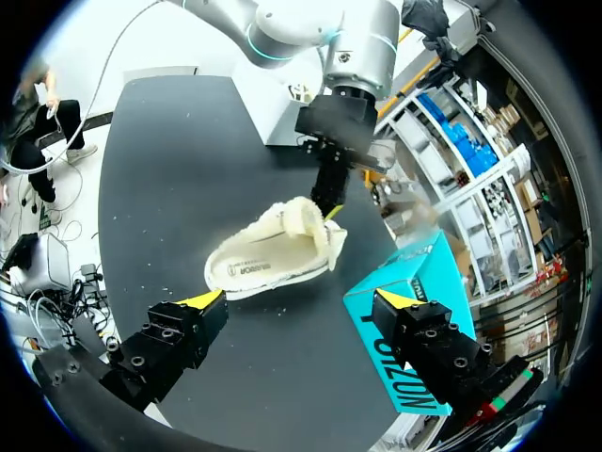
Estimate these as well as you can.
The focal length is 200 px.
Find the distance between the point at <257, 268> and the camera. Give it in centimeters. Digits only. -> 29.1
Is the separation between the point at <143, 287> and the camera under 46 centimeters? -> Yep.
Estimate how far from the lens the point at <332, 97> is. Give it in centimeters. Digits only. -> 21.4
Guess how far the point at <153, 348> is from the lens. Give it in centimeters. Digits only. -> 4.4
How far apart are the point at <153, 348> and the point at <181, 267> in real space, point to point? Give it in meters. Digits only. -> 0.247
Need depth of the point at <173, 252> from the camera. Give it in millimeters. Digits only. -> 255
